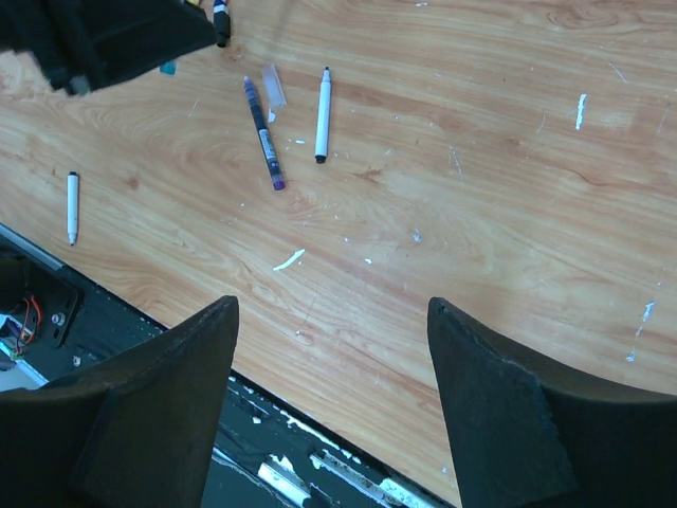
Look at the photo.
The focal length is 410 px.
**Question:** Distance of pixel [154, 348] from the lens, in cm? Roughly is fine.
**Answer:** 9 cm

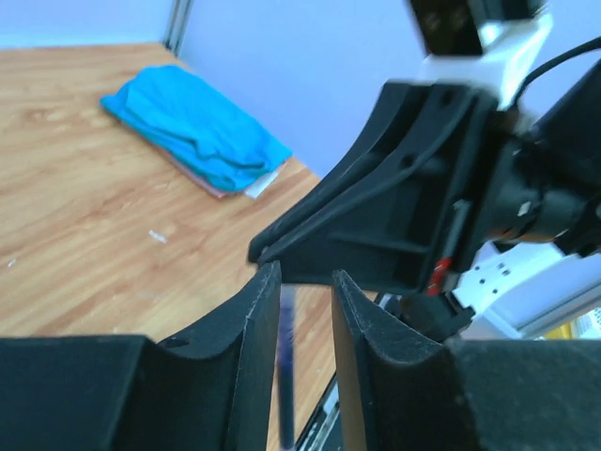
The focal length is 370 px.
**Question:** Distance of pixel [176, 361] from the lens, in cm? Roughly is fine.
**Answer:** 4 cm

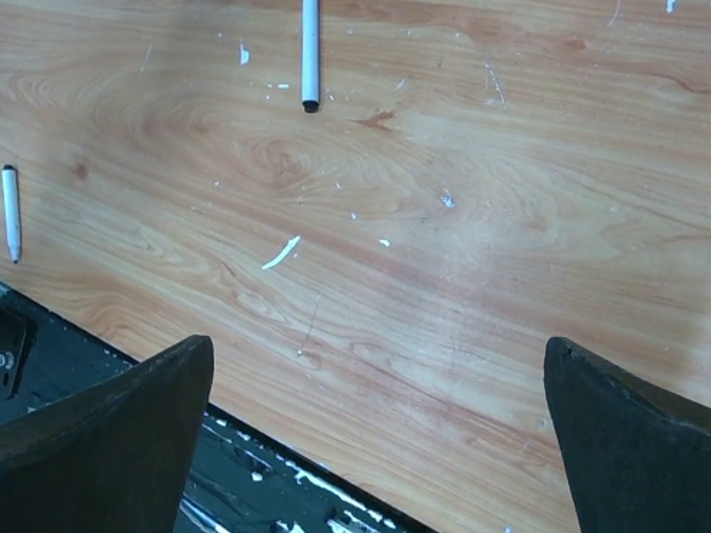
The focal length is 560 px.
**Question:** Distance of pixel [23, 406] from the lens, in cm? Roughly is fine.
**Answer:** 46 cm

